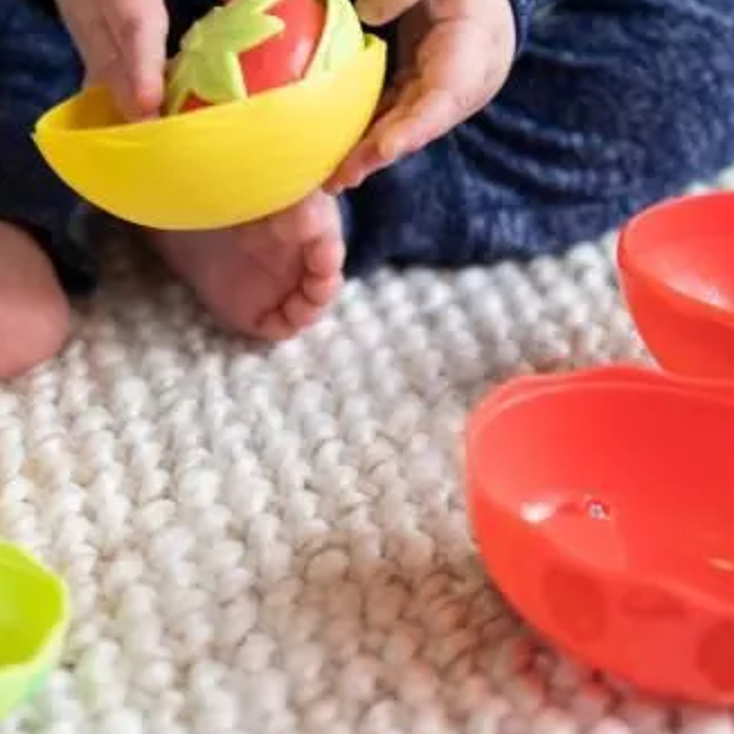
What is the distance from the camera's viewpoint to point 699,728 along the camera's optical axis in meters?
0.57

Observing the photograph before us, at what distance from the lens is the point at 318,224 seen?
686 mm

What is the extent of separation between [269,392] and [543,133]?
0.15m

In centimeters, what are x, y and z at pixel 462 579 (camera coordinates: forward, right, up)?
(63, 3, -6)

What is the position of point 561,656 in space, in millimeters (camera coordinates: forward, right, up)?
(597, 52, -78)

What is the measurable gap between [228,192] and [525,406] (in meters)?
0.11

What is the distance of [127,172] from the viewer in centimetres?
62

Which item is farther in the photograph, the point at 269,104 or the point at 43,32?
the point at 43,32

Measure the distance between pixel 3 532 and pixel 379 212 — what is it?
0.19 metres

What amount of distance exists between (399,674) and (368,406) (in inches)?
5.2

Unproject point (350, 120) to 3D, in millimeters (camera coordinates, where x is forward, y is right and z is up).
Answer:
(634, -5, 72)

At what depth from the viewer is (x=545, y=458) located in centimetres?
64

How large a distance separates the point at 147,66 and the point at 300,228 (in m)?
0.07

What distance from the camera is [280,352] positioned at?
2.40ft

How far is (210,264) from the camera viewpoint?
73 centimetres

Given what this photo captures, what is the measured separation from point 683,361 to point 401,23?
153 millimetres

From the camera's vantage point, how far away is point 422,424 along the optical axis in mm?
697

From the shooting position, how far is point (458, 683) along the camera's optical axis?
0.59 m

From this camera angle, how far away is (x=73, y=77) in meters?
0.82

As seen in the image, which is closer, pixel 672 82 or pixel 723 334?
pixel 723 334

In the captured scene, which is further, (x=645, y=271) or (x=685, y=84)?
(x=685, y=84)
